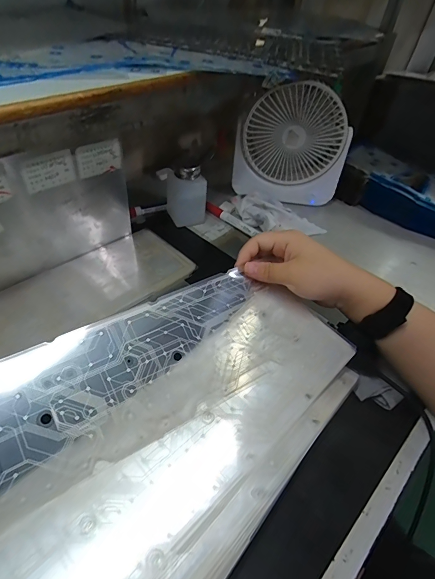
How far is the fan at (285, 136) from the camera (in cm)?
59.5
